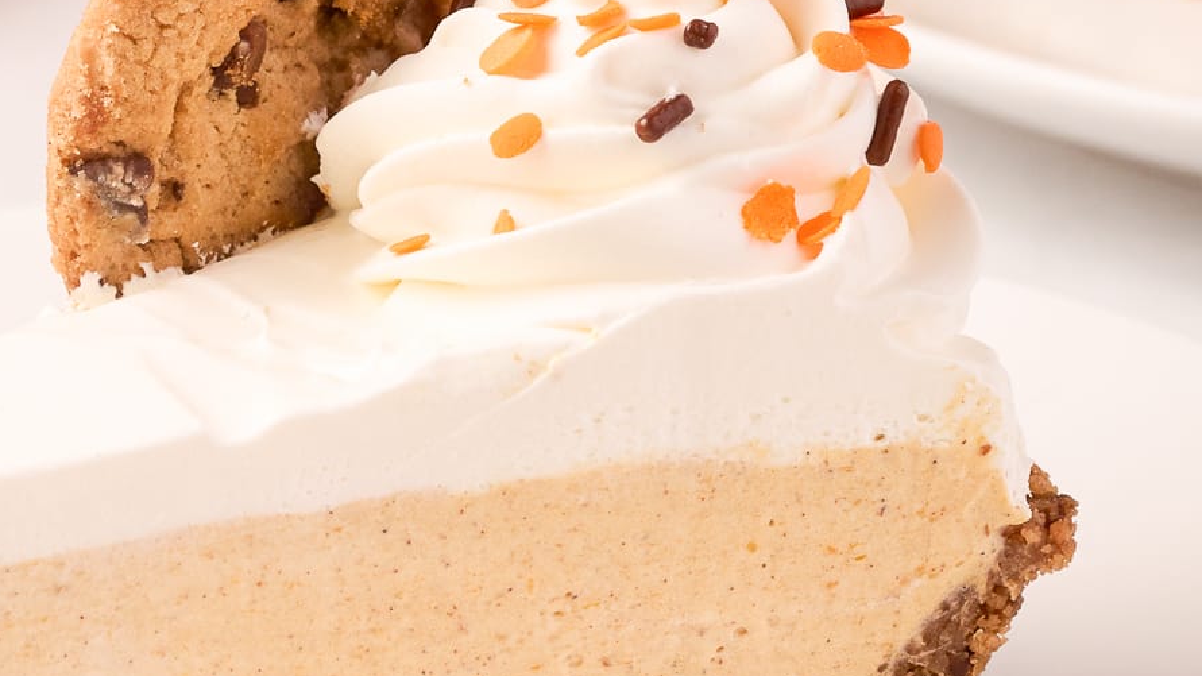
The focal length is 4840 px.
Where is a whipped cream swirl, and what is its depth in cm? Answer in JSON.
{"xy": [602, 105], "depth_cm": 36.3}
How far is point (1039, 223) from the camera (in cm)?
48.4
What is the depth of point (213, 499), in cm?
35.4
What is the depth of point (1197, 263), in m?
0.48
